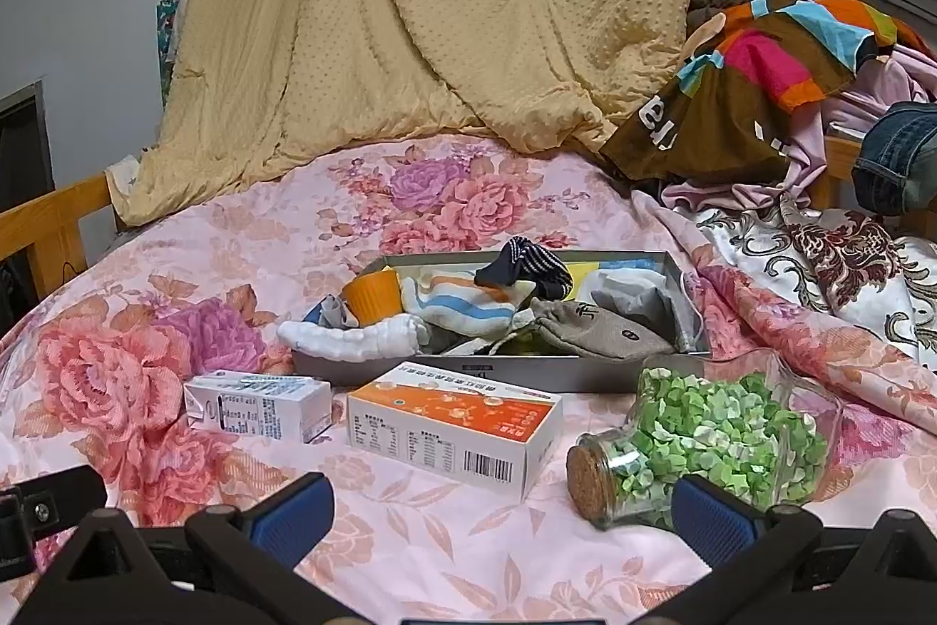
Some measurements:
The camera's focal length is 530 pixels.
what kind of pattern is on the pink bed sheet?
big flowers and leaves

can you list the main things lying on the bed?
box of socks, two cartons, corked jar, blankets and clothes

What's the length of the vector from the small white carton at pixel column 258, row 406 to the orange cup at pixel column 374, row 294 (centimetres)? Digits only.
13.3

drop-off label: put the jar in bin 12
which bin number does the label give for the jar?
bin 12

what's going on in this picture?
a gripper is facing a bed with a floral sheet, where a shallow grey box of socks and cloth items sits behind two small cartons and a corked jar of green bits.

